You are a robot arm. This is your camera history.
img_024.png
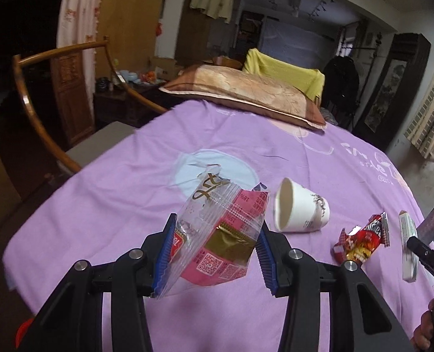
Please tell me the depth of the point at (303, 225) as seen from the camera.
It's roughly 26.1 cm from the lens.
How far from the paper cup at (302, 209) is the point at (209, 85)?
I get 49.3 cm.
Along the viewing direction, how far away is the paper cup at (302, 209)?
About 25.8 cm from the camera.
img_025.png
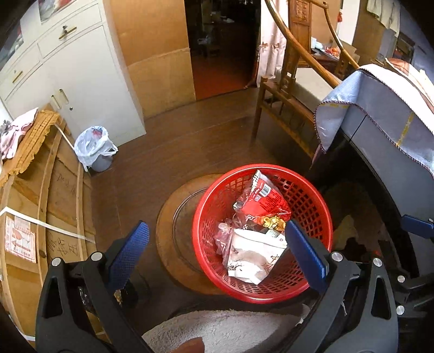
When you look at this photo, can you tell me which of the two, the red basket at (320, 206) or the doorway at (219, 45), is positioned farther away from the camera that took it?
Probably the doorway.
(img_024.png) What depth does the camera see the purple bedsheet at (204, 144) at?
40.2 cm, roughly.
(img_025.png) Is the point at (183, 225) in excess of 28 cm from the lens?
Yes
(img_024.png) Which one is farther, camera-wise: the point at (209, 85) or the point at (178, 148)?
The point at (209, 85), by depth.
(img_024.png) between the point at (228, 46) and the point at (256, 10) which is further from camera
Probably the point at (256, 10).
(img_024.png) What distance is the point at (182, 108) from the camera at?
Around 52.0 cm.
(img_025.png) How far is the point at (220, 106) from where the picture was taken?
That's 132.3 cm.
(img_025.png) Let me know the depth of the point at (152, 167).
96.4 cm from the camera.
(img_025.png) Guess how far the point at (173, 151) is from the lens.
103.1 cm.
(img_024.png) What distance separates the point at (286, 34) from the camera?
I'd say 361.3 cm.
